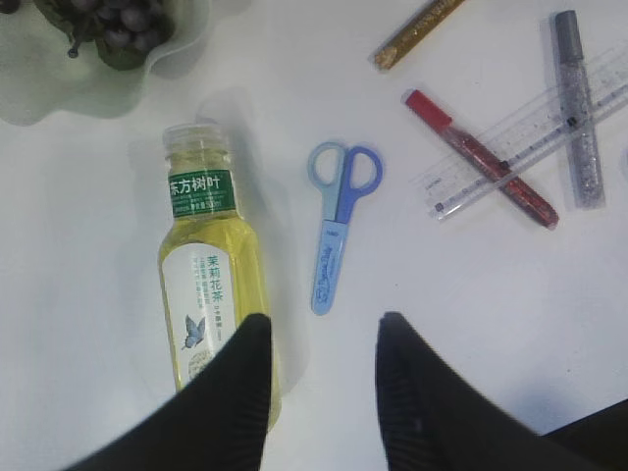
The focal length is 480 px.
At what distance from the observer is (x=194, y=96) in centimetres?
36.1

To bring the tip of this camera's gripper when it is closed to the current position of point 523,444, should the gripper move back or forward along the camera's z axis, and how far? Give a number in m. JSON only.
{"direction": "back", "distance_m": 0.053}

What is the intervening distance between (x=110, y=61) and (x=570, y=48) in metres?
0.313

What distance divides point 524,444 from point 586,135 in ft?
1.005

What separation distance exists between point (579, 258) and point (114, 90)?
34.0 cm

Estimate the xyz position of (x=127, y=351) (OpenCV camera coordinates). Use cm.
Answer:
(-14.4, 10.1, 37.4)

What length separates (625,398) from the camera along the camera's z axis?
0.331 metres

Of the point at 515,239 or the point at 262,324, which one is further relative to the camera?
the point at 515,239

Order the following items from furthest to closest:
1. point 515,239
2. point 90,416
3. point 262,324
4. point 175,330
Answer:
1. point 90,416
2. point 515,239
3. point 175,330
4. point 262,324

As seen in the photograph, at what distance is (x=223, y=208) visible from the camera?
317 millimetres

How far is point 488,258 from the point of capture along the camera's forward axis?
1.109 ft

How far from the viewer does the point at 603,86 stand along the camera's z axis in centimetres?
32.1

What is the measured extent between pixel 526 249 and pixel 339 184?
0.137 m

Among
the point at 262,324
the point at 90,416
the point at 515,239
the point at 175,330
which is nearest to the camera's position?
the point at 262,324

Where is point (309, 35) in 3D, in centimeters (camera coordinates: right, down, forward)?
(-0.4, -13.3, 34.9)

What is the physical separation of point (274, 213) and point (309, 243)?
3.5cm

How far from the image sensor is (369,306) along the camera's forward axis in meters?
0.350

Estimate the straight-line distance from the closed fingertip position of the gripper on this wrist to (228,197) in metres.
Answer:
0.215

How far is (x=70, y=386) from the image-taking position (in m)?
0.381

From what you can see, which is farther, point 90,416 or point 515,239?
point 90,416

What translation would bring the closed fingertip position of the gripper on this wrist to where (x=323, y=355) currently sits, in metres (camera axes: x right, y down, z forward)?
(0.004, 0.068, 0.235)

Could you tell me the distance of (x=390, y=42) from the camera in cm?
33.5

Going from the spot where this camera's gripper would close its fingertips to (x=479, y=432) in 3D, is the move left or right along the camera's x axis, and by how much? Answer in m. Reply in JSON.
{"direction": "right", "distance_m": 0.022}

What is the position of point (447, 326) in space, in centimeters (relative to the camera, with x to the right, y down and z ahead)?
(9.4, 7.5, 34.3)

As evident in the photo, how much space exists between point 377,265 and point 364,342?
0.057 m

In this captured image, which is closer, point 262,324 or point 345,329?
point 262,324

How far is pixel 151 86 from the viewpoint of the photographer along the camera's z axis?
36.5 cm
